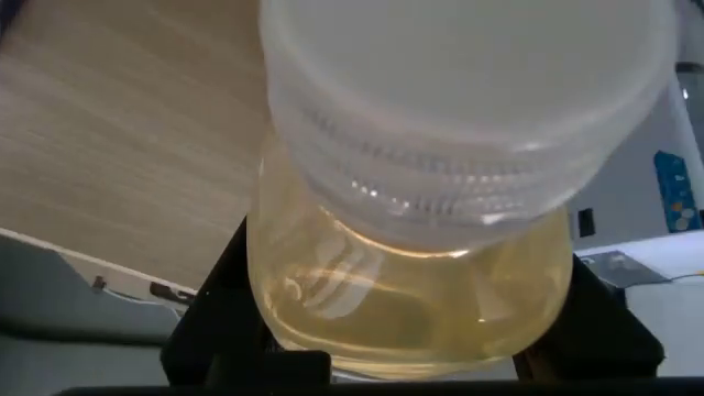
Taking depth into account, the spot at pixel column 91, row 253 and the spot at pixel column 53, row 132 are twelve centimetres apart.
Looking through the camera, the spot at pixel column 101, row 75 is about thirty-five centimetres away.
Seen from the camera, of the spot at pixel column 167, row 89 and the spot at pixel column 53, row 132 the further one is the spot at pixel column 167, row 89.
The spot at pixel column 121, row 143 is at a depth of thirty-four centimetres.
The actual distance between the spot at pixel column 175, row 288 and the spot at pixel column 167, row 89 is close to twenty-one centimetres.
The distance separating the spot at pixel column 121, row 143 and the spot at pixel column 101, row 75 is roughly seven centimetres.
The picture puts the spot at pixel column 91, row 253 at a depth of thirty centimetres.
The picture puts the spot at pixel column 175, row 288 at a depth of thirty-four centimetres.
